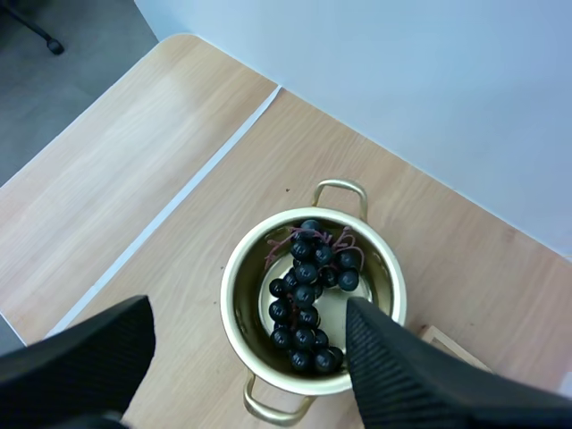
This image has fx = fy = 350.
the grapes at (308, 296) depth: 26.0cm
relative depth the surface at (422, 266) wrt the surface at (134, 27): -108.4cm
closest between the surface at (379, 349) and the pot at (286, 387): the surface at (379, 349)
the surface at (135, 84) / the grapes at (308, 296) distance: 35.6cm
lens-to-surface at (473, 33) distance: 23.5cm
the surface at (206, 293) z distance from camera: 35.5cm
